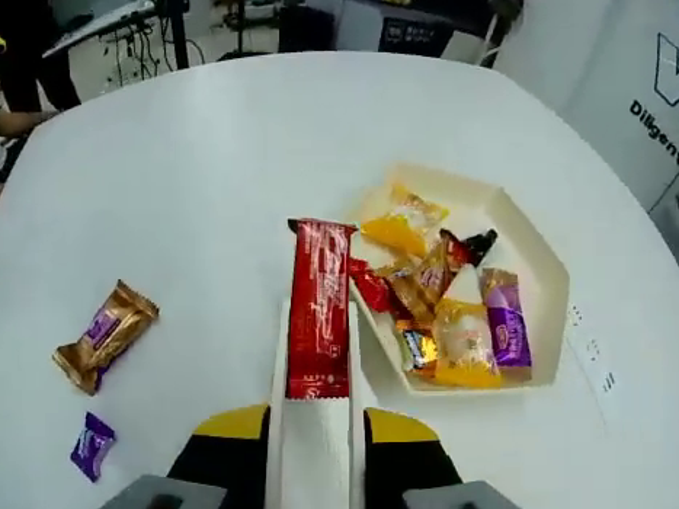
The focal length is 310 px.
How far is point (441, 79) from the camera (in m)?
0.498
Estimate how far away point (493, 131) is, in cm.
39.3
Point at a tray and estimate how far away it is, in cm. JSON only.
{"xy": [480, 205], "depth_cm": 26.2}
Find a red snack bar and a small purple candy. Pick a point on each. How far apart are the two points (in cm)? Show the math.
Red snack bar: pixel (317, 327), depth ≈ 12.6 cm
Small purple candy: pixel (95, 441), depth ≈ 13.8 cm
Gap across the image ≈ 16.3 cm
Depth gap = 13.8 - 12.6 = 1.2 cm
Straight-line distance = √(gap across the image² + depth gap²) = √(16.3² + 1.2²) = 16.3 cm
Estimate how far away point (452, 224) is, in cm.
25.6
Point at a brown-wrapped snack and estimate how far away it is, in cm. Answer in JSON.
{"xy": [127, 313], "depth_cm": 17.9}
